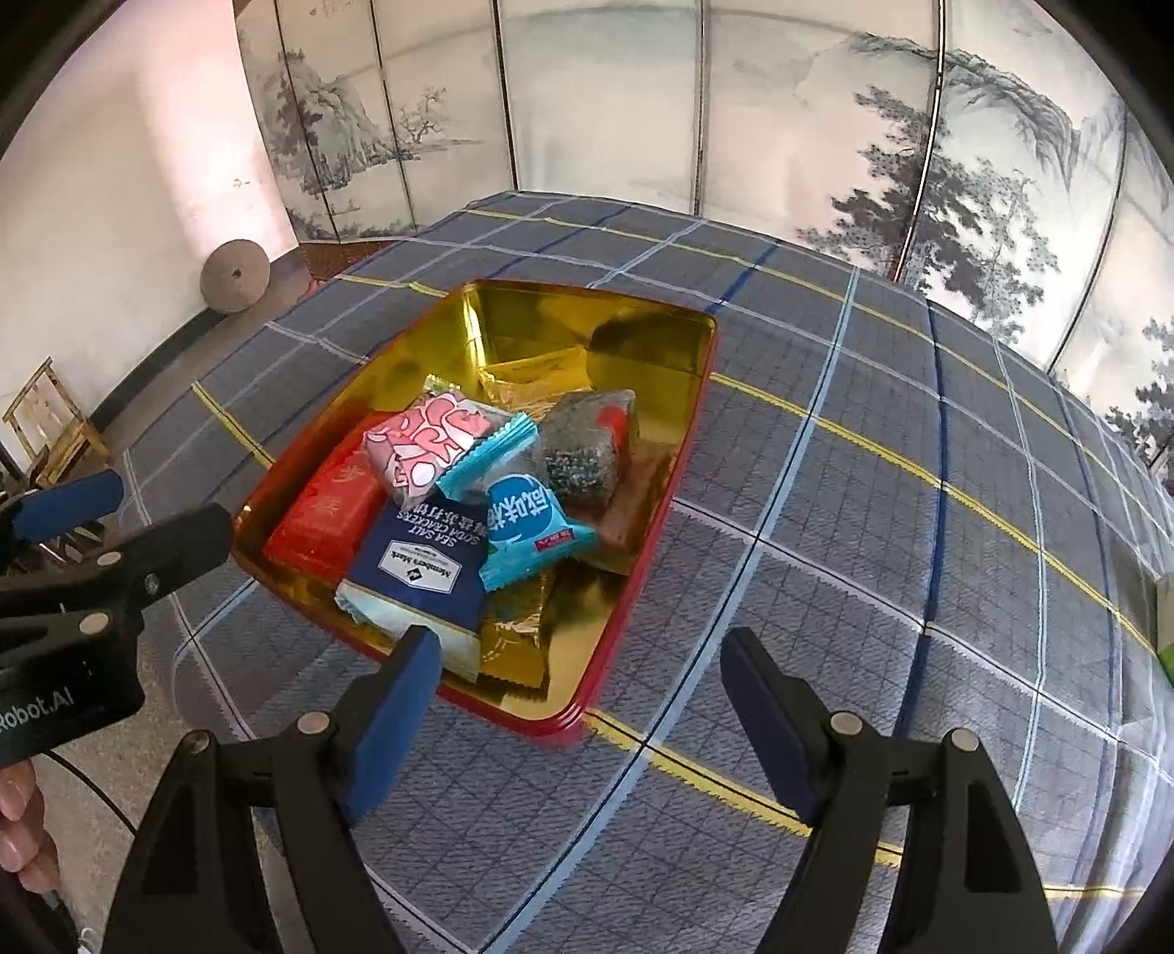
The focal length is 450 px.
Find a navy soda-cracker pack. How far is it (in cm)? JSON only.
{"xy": [419, 566], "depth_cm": 15.6}
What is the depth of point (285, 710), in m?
0.15
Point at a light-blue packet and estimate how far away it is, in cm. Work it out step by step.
Position in the image: (529, 529)
Edge pixels: (480, 443), (544, 567)
Apparent size = sqrt((544 - 480)^2 + (567 - 443)^2) = 140 px
Physical size: about 5.2 cm
Distance = focal length * physical size / apparent size = 450 * 5.2 / 140 = 16.7 cm
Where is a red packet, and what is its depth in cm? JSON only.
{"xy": [323, 507], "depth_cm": 17.9}
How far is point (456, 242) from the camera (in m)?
0.46
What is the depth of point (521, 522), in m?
0.15
